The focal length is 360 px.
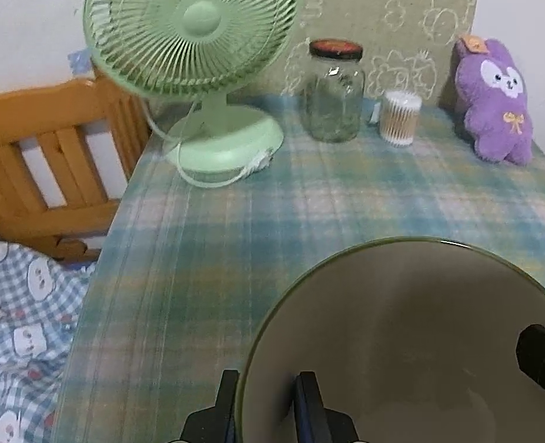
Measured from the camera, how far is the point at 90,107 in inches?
21.53

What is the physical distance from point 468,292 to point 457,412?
53 millimetres

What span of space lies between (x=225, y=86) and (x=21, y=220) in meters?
0.64

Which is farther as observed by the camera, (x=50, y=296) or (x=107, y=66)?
(x=50, y=296)

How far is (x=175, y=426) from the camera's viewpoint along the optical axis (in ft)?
0.75

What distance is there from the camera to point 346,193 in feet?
1.39

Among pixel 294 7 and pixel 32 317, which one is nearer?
pixel 294 7

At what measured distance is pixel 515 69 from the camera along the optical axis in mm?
475

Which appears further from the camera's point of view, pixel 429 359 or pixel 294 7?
pixel 294 7

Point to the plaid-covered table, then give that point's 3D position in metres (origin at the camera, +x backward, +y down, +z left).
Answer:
(322, 206), at (-0.404, -0.017, -0.056)

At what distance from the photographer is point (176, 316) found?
30.0 cm

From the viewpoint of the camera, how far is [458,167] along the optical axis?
47.4 centimetres

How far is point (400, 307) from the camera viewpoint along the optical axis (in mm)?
131

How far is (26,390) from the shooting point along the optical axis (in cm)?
38.9

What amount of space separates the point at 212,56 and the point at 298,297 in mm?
291

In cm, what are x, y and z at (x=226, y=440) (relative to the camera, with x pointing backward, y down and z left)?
(-7.5, 5.2, 1.1)

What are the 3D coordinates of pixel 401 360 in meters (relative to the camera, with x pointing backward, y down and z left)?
(-0.133, 0.055, -0.053)

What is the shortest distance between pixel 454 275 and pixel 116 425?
0.26 meters
